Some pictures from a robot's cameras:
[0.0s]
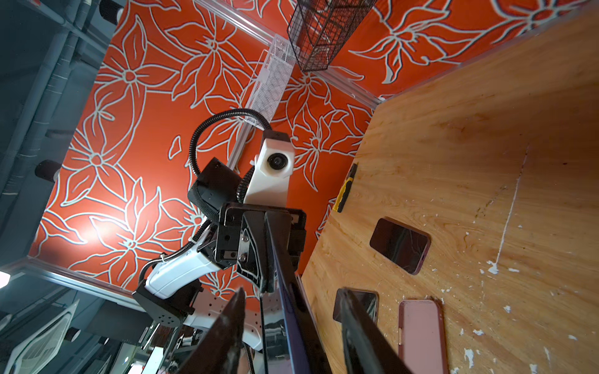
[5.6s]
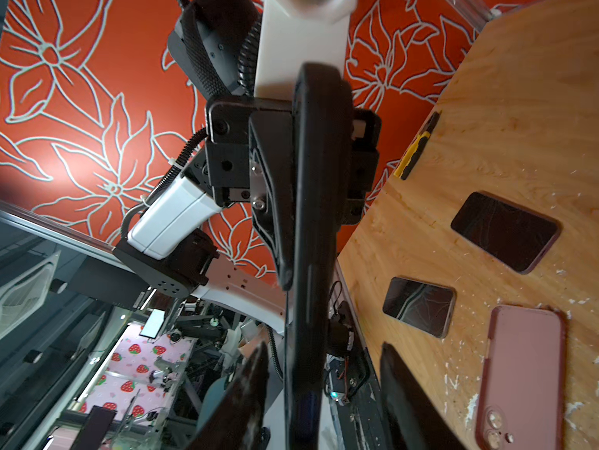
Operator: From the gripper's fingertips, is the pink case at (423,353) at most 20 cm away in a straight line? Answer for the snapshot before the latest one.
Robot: No.
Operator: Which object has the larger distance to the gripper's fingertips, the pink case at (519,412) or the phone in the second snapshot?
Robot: The phone.
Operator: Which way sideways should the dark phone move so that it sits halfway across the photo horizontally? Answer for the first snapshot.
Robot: Left.
